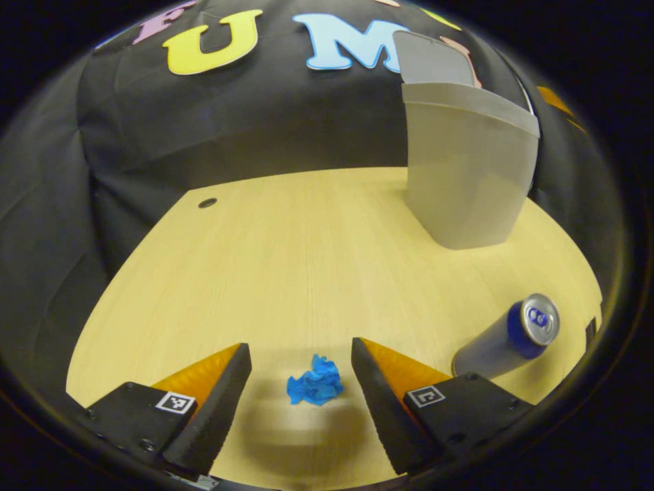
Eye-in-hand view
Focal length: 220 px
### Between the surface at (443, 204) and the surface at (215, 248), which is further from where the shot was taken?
the surface at (215, 248)

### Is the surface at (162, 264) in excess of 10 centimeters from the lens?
yes

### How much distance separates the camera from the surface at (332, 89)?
46.8 centimeters

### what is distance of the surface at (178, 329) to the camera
21.9 centimeters

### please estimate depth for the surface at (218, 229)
41.6 centimeters

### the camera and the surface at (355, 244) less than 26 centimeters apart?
no

